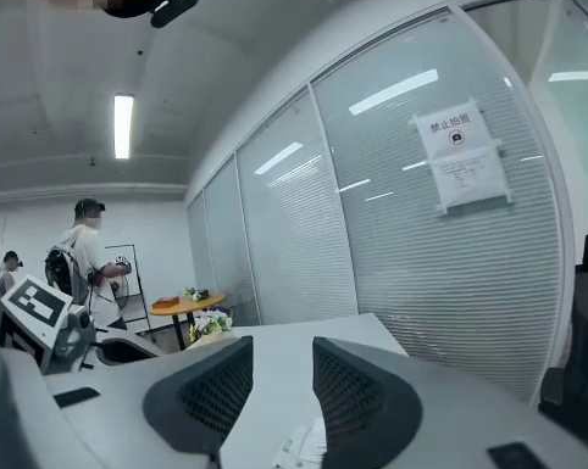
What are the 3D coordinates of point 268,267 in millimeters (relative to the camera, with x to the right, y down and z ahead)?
(-237, 312, 1720)

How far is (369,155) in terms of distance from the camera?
3.301 ft

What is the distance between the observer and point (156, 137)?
2.960 m

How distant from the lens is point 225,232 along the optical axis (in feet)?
7.803

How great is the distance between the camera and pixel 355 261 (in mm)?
1103

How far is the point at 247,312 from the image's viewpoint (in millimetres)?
2083

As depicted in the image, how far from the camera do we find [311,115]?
1.278 metres

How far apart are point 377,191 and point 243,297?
6.148 feet

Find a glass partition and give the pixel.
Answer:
(427, 227)

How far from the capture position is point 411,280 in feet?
2.851

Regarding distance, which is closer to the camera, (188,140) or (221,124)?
(221,124)

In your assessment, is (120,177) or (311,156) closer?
(311,156)

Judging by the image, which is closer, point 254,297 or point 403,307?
point 403,307

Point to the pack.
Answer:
(303, 458)

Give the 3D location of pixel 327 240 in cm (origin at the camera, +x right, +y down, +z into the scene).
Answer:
(22.7, 4.0, 124.2)

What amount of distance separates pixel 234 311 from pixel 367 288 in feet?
6.414

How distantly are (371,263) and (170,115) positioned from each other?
3854 mm

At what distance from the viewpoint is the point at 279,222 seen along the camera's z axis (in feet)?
5.184

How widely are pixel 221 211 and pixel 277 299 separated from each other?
1.489 m
